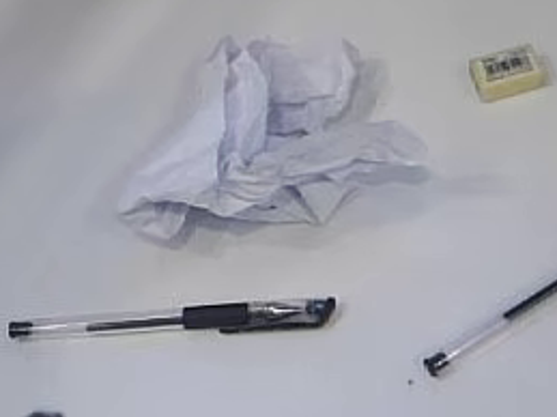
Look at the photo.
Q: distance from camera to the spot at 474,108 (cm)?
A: 52 centimetres
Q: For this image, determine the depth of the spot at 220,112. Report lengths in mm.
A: 481 millimetres
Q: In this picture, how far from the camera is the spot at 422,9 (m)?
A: 0.57 metres
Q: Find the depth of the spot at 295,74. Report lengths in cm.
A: 53 centimetres
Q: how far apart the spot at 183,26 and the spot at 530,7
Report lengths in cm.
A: 20 centimetres
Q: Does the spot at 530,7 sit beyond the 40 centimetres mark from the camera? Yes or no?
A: yes
